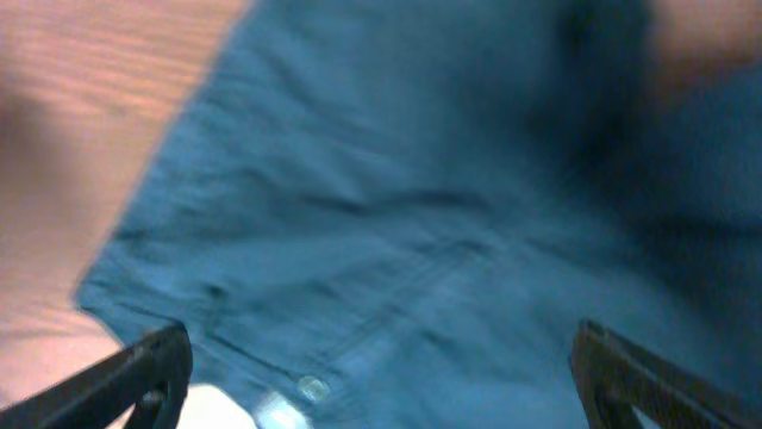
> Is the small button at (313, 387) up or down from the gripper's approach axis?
down
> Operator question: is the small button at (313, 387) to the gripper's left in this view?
yes
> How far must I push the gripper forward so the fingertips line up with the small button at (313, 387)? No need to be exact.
13cm
